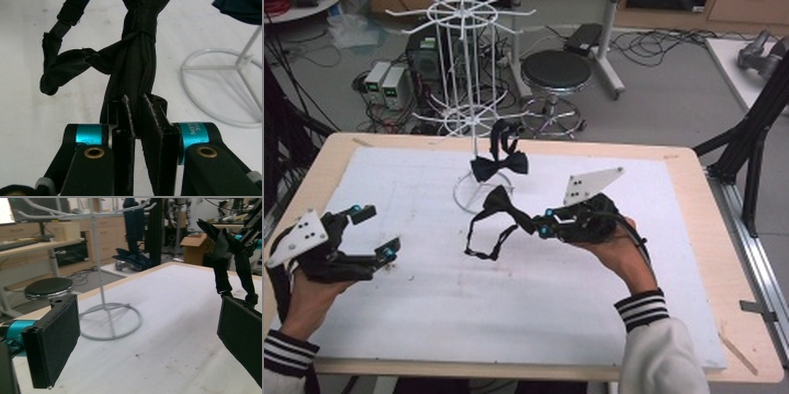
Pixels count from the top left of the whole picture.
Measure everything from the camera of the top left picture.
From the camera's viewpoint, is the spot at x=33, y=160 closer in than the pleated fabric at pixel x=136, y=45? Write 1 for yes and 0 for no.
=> 0
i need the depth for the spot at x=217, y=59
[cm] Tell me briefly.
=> From the lens, the spot at x=217, y=59 is about 36.4cm away.
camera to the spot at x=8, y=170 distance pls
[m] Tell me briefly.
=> The spot at x=8, y=170 lies at roughly 0.223m from the camera.
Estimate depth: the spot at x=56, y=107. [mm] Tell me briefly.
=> The camera sees the spot at x=56, y=107 at a depth of 275mm.
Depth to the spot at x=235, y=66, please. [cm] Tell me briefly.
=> From the viewpoint of this photo, the spot at x=235, y=66 is 31.4cm away.
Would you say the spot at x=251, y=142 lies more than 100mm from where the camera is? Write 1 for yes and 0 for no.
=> 1
